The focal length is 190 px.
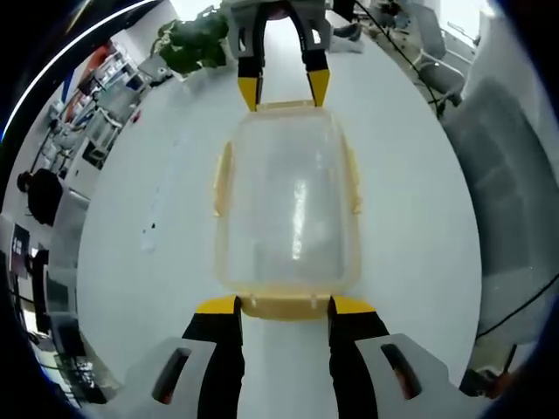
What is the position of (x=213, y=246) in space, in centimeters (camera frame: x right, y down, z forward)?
(-10.4, 5.3, 25.6)

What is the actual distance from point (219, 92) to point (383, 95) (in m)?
0.421

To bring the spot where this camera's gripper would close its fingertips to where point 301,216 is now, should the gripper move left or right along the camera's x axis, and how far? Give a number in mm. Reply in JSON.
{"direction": "right", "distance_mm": 20}

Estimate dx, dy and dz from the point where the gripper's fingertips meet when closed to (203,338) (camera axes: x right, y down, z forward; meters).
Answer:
(-0.031, 0.003, -0.066)

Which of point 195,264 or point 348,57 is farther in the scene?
point 348,57

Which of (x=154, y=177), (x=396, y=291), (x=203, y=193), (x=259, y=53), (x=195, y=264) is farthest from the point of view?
(x=154, y=177)

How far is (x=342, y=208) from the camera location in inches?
7.09

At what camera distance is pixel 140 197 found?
1.124 feet

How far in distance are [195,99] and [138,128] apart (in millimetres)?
315

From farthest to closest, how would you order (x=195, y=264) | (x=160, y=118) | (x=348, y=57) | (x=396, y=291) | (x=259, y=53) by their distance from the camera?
(x=160, y=118) → (x=348, y=57) → (x=195, y=264) → (x=396, y=291) → (x=259, y=53)

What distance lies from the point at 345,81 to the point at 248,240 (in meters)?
0.404

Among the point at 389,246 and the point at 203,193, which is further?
the point at 203,193

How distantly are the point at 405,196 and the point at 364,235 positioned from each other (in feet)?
0.286

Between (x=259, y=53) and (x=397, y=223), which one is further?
(x=397, y=223)

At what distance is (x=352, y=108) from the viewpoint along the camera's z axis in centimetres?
30.1

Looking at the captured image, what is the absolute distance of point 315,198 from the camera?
0.187 meters

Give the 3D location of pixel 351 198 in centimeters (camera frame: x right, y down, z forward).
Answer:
(7.0, -1.2, 18.3)

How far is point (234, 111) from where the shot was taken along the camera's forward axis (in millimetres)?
366

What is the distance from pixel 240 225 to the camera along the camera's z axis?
0.196 metres

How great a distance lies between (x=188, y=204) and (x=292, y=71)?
42.0cm

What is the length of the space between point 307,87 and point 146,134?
0.531 metres

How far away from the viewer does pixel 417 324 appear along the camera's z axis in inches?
6.25

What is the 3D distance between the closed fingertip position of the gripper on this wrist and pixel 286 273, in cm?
4.9

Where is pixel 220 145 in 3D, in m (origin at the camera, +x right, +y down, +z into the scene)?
(-0.124, -0.126, 0.330)

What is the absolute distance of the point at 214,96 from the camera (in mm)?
422

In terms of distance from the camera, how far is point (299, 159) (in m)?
0.204

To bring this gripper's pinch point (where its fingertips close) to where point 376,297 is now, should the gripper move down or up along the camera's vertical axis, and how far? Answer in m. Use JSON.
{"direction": "down", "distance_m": 0.055}
